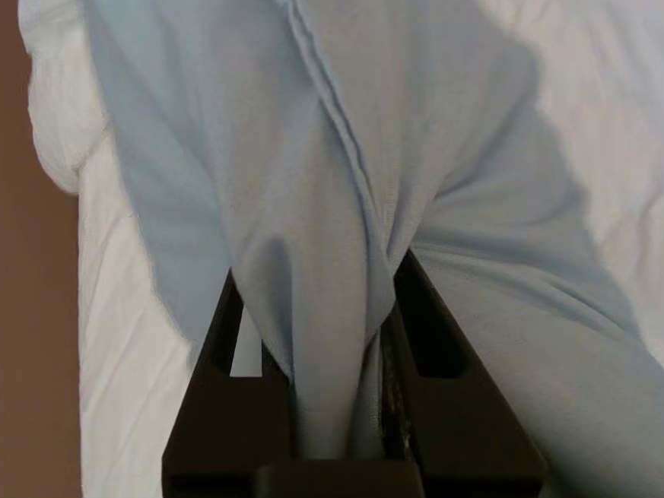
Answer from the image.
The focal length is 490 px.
The camera sees the spot at (x=631, y=10) at a depth of 569 mm.
The camera sees the spot at (x=0, y=243) at a depth of 1664 mm.
The camera sees the spot at (x=621, y=201) at a depth of 522 mm.
